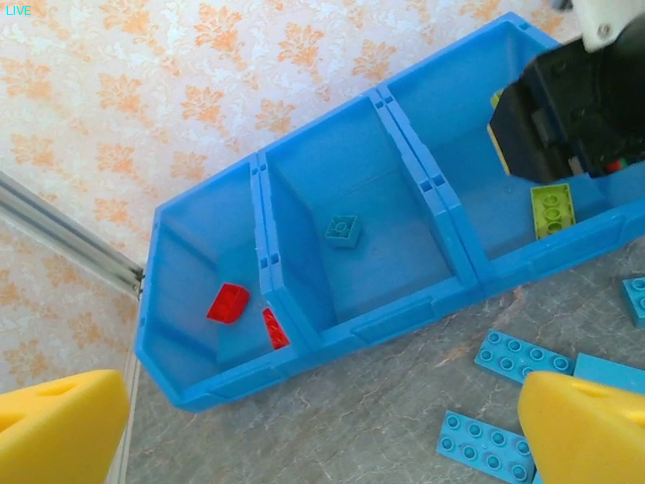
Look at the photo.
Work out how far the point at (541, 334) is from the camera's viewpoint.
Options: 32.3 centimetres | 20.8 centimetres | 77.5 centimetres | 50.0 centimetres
32.3 centimetres
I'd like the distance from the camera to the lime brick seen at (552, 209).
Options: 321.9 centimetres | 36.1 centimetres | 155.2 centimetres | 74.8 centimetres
36.1 centimetres
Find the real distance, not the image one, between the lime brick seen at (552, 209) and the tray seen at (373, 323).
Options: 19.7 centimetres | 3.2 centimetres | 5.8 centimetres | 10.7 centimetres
19.7 centimetres
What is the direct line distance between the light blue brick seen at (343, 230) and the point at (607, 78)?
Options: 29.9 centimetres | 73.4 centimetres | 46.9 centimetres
29.9 centimetres
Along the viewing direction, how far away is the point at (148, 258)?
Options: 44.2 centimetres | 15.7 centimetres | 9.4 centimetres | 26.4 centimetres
44.2 centimetres
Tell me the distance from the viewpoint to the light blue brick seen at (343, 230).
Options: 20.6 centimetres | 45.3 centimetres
45.3 centimetres
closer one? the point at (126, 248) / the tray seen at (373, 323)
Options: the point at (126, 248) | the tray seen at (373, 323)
the tray seen at (373, 323)
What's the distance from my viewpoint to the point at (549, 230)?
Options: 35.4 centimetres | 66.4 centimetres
35.4 centimetres
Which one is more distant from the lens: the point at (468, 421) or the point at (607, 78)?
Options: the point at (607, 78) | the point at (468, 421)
the point at (468, 421)
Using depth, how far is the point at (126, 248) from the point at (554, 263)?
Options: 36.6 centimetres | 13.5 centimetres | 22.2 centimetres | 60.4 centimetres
60.4 centimetres
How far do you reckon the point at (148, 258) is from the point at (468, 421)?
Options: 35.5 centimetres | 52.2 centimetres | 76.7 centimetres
35.5 centimetres
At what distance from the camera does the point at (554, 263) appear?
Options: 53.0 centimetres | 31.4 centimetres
31.4 centimetres
